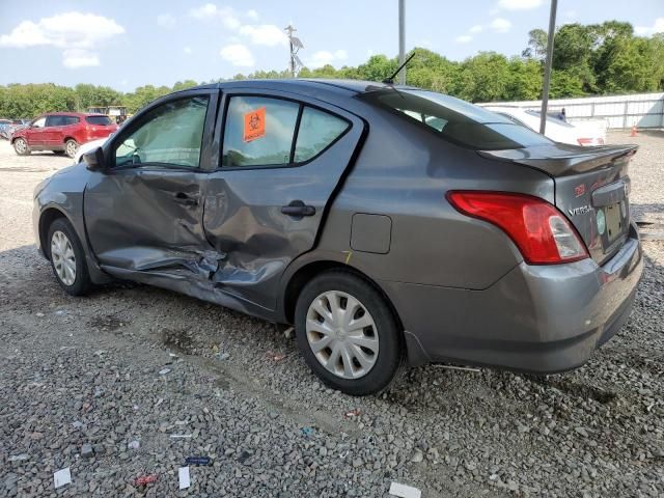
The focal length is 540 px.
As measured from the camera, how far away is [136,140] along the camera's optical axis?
13.2ft

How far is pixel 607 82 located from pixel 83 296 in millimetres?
73615

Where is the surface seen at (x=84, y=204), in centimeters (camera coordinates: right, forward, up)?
(-194, 426, 35)

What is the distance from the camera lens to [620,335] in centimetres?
368

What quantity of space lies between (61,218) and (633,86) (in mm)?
73140

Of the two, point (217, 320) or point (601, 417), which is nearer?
point (601, 417)

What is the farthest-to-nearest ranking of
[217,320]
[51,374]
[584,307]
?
1. [217,320]
2. [51,374]
3. [584,307]

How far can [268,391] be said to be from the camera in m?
3.10

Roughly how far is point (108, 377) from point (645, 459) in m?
2.86

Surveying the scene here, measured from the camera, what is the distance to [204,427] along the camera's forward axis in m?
2.73

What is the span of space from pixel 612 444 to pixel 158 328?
298cm

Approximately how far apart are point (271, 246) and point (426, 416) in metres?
1.25

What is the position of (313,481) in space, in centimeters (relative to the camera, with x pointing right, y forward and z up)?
(-8, 235, -101)

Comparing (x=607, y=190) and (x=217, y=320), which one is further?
(x=217, y=320)

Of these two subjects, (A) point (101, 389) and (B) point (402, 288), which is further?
(A) point (101, 389)

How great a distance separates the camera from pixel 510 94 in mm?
58312

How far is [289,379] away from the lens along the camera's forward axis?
3221mm

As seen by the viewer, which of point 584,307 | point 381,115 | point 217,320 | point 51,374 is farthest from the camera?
point 217,320

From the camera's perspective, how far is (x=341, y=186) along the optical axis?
9.05ft

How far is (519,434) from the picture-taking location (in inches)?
105

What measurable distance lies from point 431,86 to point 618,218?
202ft

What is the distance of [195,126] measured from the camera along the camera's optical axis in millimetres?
3598

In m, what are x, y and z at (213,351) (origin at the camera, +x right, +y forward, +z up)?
(-0.79, 3.61, -0.68)
